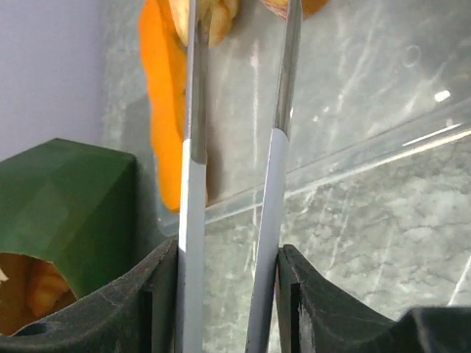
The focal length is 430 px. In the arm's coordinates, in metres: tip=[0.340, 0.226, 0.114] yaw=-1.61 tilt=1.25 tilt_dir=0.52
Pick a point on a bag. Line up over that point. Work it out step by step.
Bag: at (27, 236)
Going straight down, the gripper lands at: (423, 246)
Error right in the picture ≈ -0.285 m
Error up in the picture ≈ 0.003 m
Picture right, in the arm's axes = (cos(yaw), sin(yaw)) = (cos(-1.61), sin(-1.61)) = (-0.039, -0.999)
Picture up, in the arm's axes = (-sin(yaw), cos(yaw)) = (0.999, -0.039)
Move = error right · picture right + error up · picture up = -0.285 · (-0.039, -0.999) + 0.003 · (0.999, -0.039) = (0.014, 0.285) m
Goal = tip + move = (0.340, 0.226) + (0.014, 0.285) = (0.354, 0.511) m
Distance to move = √(0.014² + 0.285²) = 0.285 m
Lined up before moving (within 0.02 m)? 0.285 ≥ 0.02, so no
